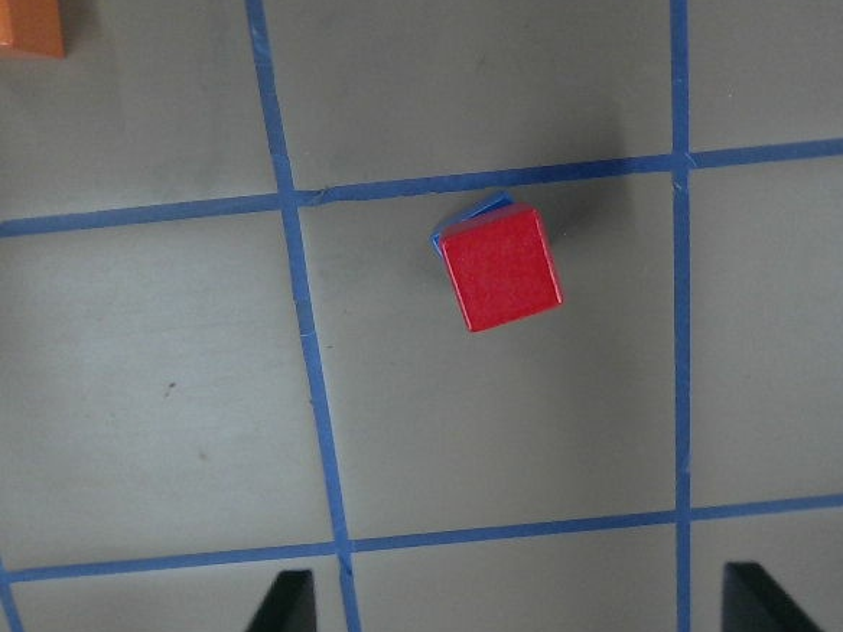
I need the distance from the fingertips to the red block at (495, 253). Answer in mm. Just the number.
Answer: 186
